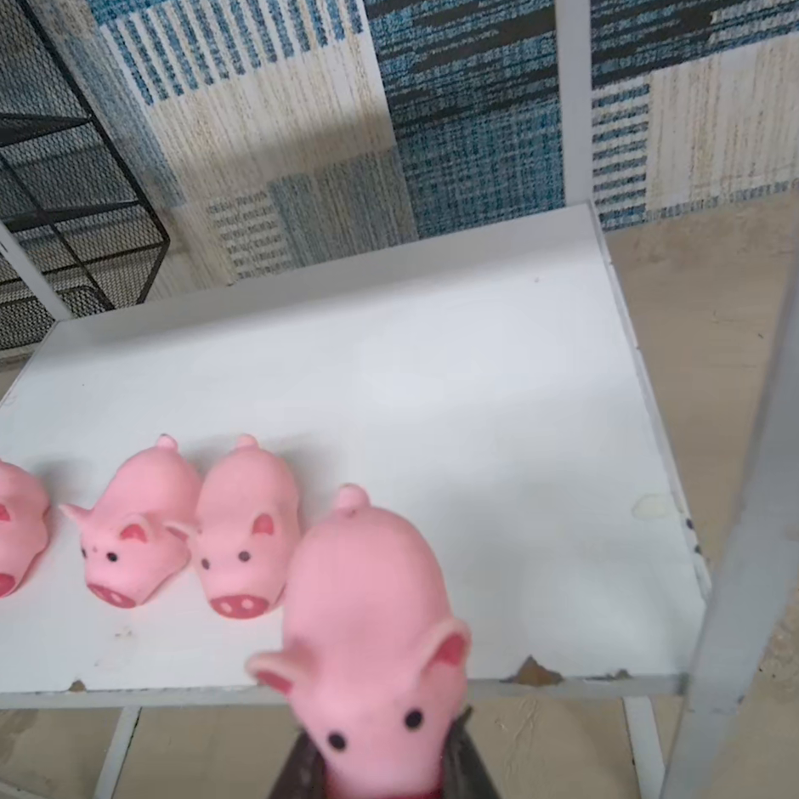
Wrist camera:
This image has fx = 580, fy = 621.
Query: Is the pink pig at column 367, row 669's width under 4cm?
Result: yes
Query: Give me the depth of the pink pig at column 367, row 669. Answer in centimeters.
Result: Roughly 8.2cm.
